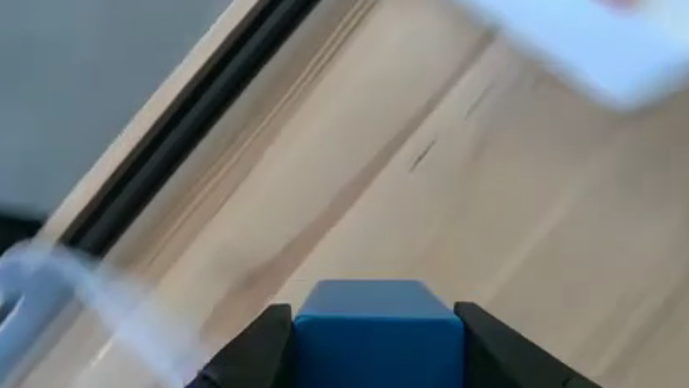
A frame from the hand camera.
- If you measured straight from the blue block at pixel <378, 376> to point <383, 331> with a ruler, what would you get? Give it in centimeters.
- 0.7 centimeters
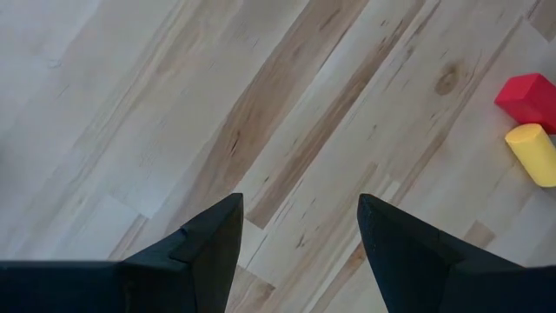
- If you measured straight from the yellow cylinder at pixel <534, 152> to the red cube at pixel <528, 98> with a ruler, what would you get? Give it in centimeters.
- 5.4 centimeters
